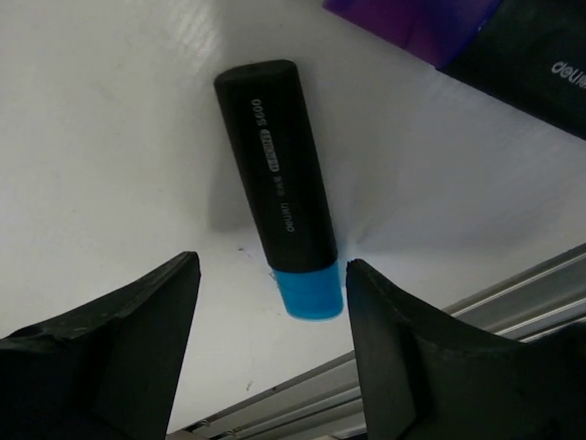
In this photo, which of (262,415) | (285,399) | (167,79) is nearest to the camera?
(167,79)

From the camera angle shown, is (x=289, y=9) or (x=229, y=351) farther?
(x=229, y=351)

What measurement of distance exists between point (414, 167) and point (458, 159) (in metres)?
0.013

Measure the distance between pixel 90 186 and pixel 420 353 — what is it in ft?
0.451

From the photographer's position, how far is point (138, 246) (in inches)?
6.84

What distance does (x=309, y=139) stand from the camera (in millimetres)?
116

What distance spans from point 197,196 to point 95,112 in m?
0.044

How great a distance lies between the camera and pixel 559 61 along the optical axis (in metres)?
0.087

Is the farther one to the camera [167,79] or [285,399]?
[285,399]

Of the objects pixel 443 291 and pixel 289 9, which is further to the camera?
pixel 443 291

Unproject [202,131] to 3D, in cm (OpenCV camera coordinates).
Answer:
(-3.0, -2.9, 12.8)

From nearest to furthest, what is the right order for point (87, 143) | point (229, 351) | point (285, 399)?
point (87, 143) < point (229, 351) < point (285, 399)

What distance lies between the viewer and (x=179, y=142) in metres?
0.132

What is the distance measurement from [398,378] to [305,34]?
0.086 metres

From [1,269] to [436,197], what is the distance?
21.5 cm

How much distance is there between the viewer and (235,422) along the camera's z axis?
0.352 m

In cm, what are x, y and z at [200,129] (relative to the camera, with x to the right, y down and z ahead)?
(-3.0, -2.9, 12.8)

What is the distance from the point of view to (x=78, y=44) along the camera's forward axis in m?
0.112

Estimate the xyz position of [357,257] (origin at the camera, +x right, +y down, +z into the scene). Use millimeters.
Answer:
(26, 15, 161)

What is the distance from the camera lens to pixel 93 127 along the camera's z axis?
0.132 meters

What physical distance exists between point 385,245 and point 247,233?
0.055 m

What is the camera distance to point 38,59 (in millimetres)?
117

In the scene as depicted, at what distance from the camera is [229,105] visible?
110 millimetres
